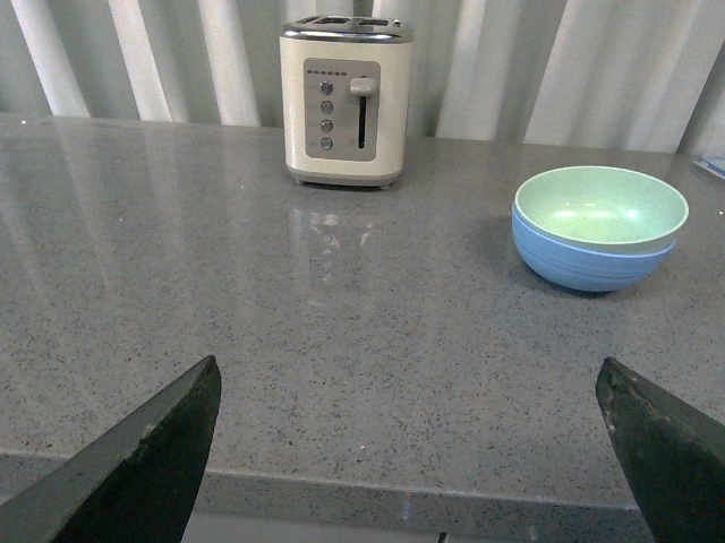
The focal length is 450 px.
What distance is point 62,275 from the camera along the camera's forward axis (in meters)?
0.40

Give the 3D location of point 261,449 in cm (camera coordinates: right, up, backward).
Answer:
(-5.7, -9.7, -25.5)

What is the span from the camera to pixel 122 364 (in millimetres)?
306

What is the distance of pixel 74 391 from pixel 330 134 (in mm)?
374

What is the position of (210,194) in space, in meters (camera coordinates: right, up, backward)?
(-0.189, 0.105, -0.560)

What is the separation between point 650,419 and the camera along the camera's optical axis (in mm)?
83

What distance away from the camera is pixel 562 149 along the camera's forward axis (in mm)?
774

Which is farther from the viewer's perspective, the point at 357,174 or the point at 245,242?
the point at 357,174

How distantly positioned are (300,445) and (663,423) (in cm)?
21.0

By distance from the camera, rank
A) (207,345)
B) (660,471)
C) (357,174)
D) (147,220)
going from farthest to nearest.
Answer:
(357,174) > (147,220) > (207,345) > (660,471)

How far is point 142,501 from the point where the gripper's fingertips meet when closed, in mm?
55

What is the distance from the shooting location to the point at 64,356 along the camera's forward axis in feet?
1.02

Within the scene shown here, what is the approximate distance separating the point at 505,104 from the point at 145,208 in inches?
24.05

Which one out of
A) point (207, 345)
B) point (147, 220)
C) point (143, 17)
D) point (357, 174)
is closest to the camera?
point (207, 345)

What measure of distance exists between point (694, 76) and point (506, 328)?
0.66 meters

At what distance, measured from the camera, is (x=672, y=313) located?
37.7 centimetres

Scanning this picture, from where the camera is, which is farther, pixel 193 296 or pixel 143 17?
pixel 143 17

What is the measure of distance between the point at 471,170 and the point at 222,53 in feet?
1.52

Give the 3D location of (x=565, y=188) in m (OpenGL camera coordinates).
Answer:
(0.205, 0.091, -0.453)

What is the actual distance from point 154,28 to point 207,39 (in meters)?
0.09

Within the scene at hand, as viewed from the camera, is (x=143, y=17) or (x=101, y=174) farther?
(x=143, y=17)

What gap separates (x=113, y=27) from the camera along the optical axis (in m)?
0.77

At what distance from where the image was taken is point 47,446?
251 millimetres

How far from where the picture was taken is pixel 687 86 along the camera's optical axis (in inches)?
28.60

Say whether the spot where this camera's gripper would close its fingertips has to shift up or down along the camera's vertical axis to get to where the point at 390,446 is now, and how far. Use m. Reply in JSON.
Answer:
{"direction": "down", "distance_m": 0.075}

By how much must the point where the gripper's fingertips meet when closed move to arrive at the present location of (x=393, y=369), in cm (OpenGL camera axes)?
(1.3, -4.1, -21.0)

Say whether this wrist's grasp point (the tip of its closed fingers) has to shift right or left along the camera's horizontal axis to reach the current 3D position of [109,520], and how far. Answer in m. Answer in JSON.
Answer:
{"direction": "left", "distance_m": 0.044}
